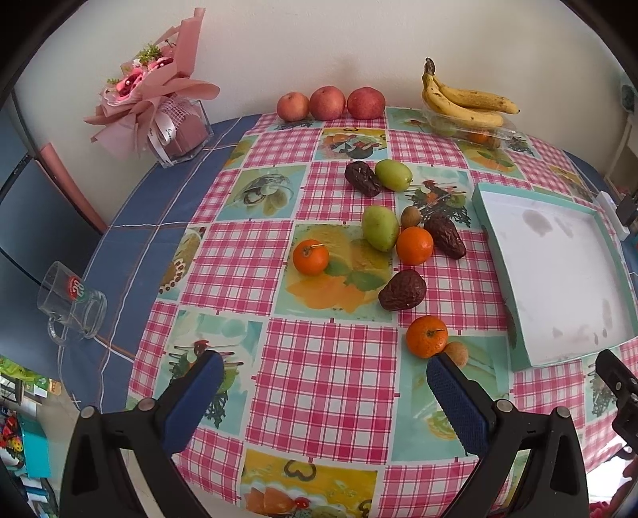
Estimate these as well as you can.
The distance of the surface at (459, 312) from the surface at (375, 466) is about 6 inches.
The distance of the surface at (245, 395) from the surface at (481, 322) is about 9 inches.
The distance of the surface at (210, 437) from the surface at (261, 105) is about 26 inches.
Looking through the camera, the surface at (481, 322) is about 8 inches away.
